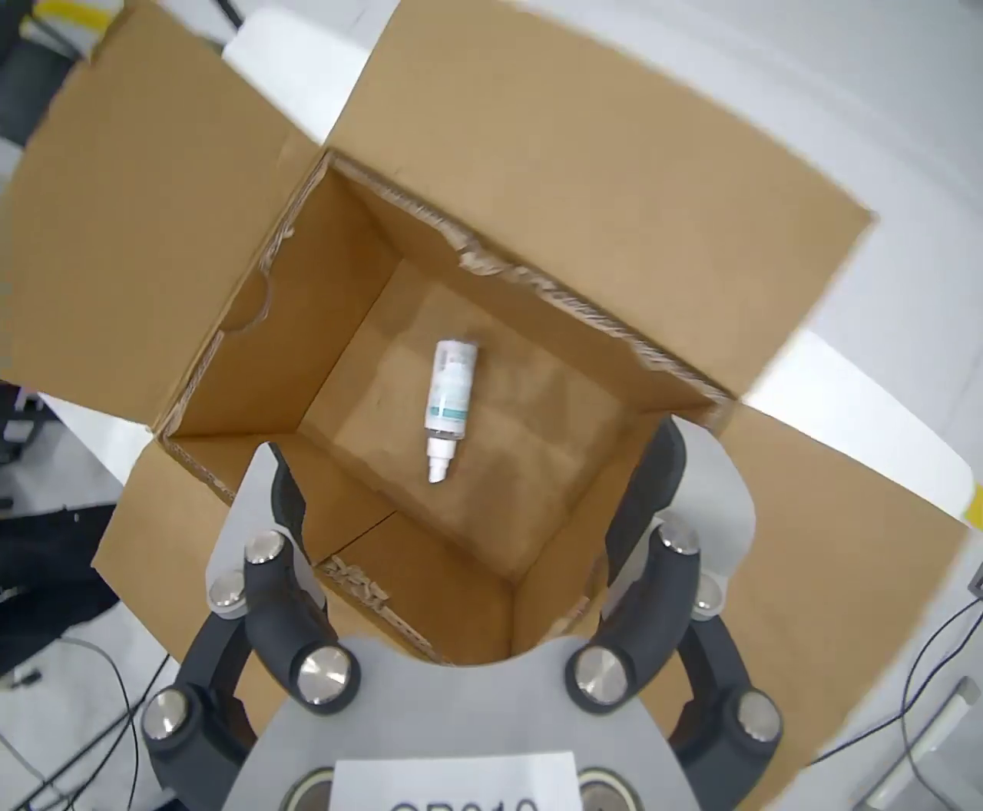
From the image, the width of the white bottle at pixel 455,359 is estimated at 0.04 meters.
